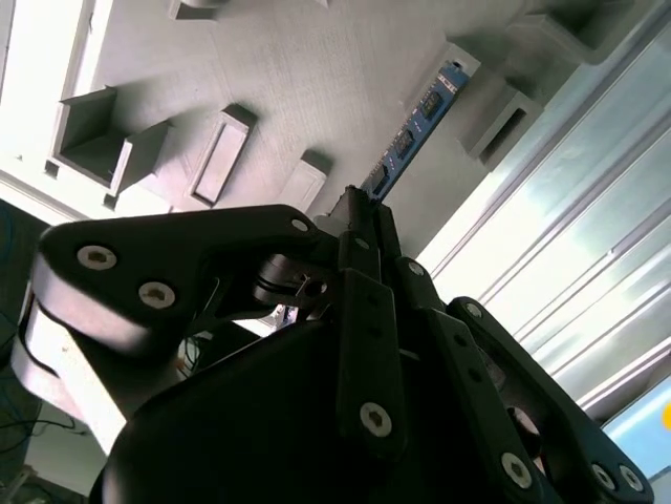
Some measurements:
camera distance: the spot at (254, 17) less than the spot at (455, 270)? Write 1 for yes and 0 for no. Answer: 1
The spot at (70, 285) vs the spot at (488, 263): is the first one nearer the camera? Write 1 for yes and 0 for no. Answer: 1
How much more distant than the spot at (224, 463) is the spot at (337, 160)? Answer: 17cm
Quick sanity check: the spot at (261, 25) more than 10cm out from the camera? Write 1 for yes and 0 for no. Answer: 1
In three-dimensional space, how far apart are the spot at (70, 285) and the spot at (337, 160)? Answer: 17cm
